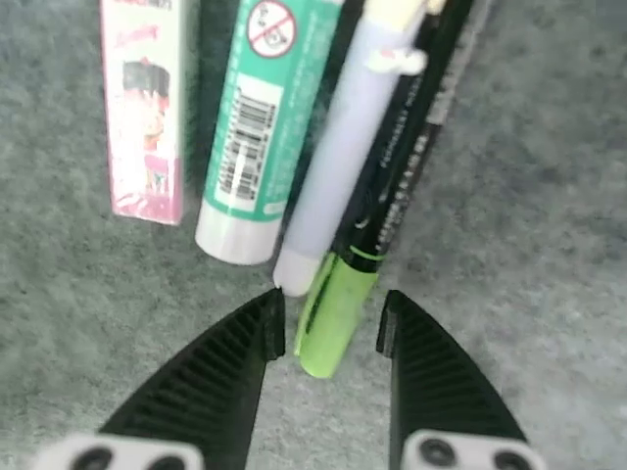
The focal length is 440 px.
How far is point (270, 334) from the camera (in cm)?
12.1
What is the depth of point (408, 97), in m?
0.103
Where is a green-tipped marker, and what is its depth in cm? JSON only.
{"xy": [377, 225], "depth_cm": 11.7}
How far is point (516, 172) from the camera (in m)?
0.114
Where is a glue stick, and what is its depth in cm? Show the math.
Location: (260, 128)
Opposite edges: (219, 112), (304, 137)
Size in pixels = √((304 − 219)² + (137 − 112)²) = 89 px
Physical size ≈ 2.0 cm
Depth = focal length × physical size / size in pixels = 440 × 2.0 / 89 = 9.9 cm
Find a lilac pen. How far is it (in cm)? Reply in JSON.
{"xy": [343, 146], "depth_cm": 10.6}
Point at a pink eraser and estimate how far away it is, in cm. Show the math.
Location: (146, 108)
Opposite edges: (105, 112), (182, 112)
Size in pixels = 182 − 105 = 77 px
Physical size ≈ 1.7 cm
Depth = focal length × physical size / size in pixels = 440 × 1.7 / 77 = 9.7 cm
